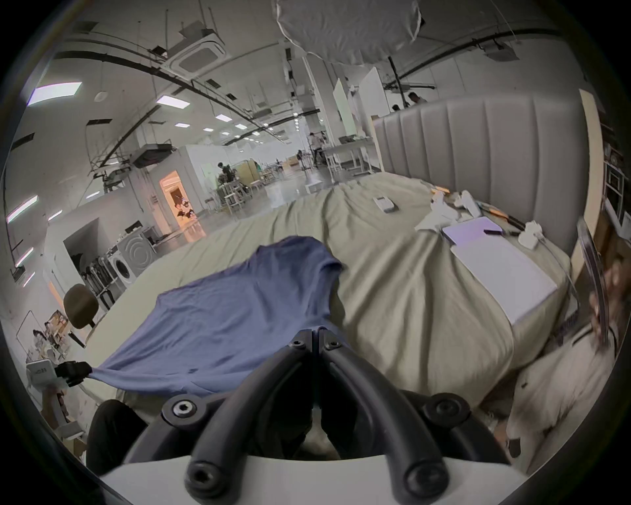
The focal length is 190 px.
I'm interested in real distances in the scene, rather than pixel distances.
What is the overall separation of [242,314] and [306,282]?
0.509ft

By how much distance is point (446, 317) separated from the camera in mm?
220

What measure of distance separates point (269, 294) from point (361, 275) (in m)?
0.200

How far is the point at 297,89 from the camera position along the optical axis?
553.6 centimetres

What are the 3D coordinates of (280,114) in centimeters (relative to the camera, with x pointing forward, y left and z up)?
(637.2, 148.3, 582.2)

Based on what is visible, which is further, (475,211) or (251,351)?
(475,211)

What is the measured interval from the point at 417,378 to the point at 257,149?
8.291 metres

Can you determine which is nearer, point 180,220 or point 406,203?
point 406,203

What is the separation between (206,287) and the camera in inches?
19.68

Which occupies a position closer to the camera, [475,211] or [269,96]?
[475,211]

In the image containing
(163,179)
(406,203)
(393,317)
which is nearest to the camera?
(393,317)

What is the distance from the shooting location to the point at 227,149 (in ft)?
21.708

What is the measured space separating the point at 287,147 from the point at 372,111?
5212 millimetres

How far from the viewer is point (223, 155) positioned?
6606 millimetres

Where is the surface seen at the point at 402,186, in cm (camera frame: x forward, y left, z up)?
(73.6, -38.2, 29.3)

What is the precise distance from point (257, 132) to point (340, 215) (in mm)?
7906

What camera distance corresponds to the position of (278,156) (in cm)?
693.9

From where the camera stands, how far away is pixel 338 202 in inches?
31.59

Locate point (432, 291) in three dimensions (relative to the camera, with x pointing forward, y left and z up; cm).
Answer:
(26.8, -19.4, -6.5)

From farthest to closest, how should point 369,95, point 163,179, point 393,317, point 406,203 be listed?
point 163,179
point 369,95
point 406,203
point 393,317

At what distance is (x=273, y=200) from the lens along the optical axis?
4102 mm

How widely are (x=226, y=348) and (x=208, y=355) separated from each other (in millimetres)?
43

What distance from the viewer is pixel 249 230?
85.4 centimetres
